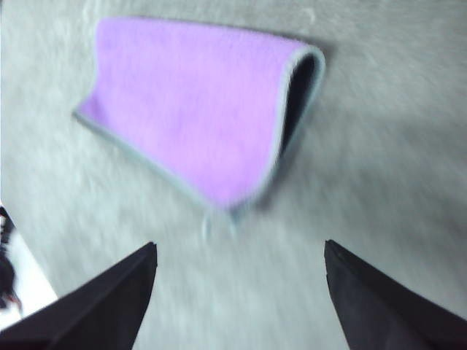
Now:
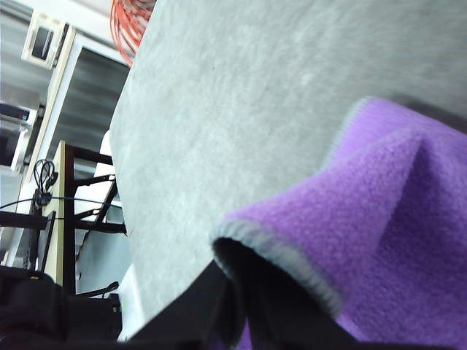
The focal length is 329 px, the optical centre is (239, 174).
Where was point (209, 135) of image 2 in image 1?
[49, 98]
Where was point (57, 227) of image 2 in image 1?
out of view
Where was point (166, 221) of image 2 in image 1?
[32, 173]
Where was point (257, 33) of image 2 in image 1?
[66, 23]
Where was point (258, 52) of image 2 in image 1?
[68, 33]
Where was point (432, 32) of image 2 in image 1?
out of view
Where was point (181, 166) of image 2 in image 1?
[35, 130]
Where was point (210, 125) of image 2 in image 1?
[49, 91]
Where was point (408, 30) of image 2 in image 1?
out of view
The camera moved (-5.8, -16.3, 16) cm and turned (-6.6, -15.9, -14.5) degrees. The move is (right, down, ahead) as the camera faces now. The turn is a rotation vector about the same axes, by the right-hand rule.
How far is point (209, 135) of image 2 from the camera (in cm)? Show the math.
In image 1: (49, 98)
Lens distortion: small
Corrected for the turn = (49, 98) rotated by (6.6, 15.9, 14.5) degrees = (178, 35)
Parallax in y = 35 - 135 = -100 px
Pixels from centre = 35 - 174 = -139 px
Depth = (focal length · move down - pixels from centre · move ahead) / parallax = (329 · (-16.3) - (-139) · 16) / (-100) = (-5362.7 - (-2224)) / (-100) = -3138.7 / (-100) = 31.4 cm
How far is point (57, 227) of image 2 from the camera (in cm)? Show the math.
In image 1: out of view, so can't triangulate
Depth by eye ≈ 90.7 cm
